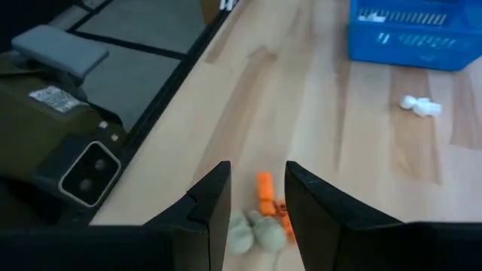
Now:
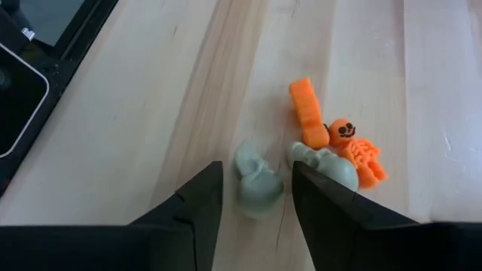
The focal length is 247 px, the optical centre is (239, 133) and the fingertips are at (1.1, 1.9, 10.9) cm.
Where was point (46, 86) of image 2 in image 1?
[118, 165]
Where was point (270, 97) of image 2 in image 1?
[246, 179]
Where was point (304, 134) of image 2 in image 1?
[260, 205]
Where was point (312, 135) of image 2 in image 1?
[264, 207]
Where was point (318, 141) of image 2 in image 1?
[268, 210]
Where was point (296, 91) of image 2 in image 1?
[261, 179]
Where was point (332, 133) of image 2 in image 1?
[277, 207]
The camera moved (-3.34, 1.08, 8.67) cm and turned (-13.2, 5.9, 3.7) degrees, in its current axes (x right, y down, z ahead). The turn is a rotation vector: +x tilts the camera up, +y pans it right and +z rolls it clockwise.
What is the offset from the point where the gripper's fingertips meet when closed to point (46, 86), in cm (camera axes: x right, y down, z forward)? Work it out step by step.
In image 1: (118, 165)
Lens distortion: small
With the camera's turn undone = (118, 165) rotated by (13.2, -5.9, -3.7) degrees = (86, 117)
Disparity in x = 86 − 46 = 40 px
Pixels from centre = 86 − 239 = -153 px
Depth = (focal length × move right − pixels from centre × move ahead) ÷ disparity = (247 × (-3.34) − (-153) × 8.67) ÷ 40 = (-824.98 − (-1326.51)) ÷ 40 = 501.53 ÷ 40 = 12.5 cm
Right of the camera ≈ -9.9 cm
Down from the camera ≈ -2.5 cm
Offset = (right, down, depth) − fingertips = (-9.9, -2.5, 12.5) − (1.1, 1.9, 10.9) = (-11.0, -4.4, 1.6) cm
Between the fingers? no
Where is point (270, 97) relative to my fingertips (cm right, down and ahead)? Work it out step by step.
In image 1: (246, 179)
Lens distortion: small
With the camera's turn undone = (246, 179) rotated by (13.2, -5.9, -3.7) degrees = (222, 122)
Disparity in x = 222 − 270 = -48 px
Pixels from centre = 222 − 239 = -17 px
Depth = (focal length × move right − pixels from centre × move ahead) ÷ disparity = (247 × (-3.34) − (-17) × 8.67) ÷ (-48) = (-824.98 − (-147.39)) ÷ (-48) = -677.59 ÷ (-48) = 14.1 cm
Right of the camera = (x − centre x) × depth ÷ focal length = (270 − 239) × 14.1 ÷ 247 = 1.8 cm
Down from the camera = (y − centre y) × depth ÷ focal length = (97 − 133) × 14.1 ÷ 247 = -2.1 cm
Offset = (right, down, depth) − fingertips = (1.8, -2.1, 14.1) − (1.1, 1.9, 10.9) = (0.7, -4.0, 3.2) cm
Between the fingers? no
